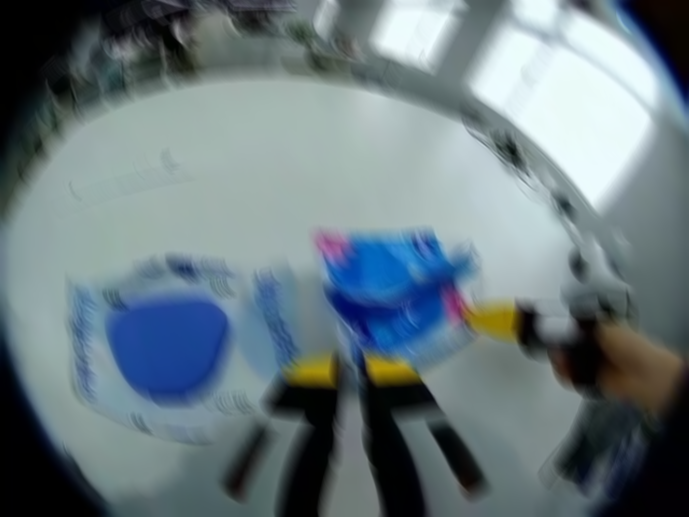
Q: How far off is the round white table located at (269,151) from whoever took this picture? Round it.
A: 0.27 metres
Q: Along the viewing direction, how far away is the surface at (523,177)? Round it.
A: 0.73 metres
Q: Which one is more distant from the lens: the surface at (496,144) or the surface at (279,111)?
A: the surface at (496,144)
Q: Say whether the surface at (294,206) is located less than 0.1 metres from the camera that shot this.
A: no
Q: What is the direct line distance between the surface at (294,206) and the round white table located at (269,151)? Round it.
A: 0.11 metres
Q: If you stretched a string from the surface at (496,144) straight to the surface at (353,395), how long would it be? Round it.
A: 1.28 metres
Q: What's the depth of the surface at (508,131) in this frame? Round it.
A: 1.45 metres
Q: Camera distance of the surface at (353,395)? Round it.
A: 0.14 metres
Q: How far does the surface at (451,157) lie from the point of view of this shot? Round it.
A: 0.47 metres
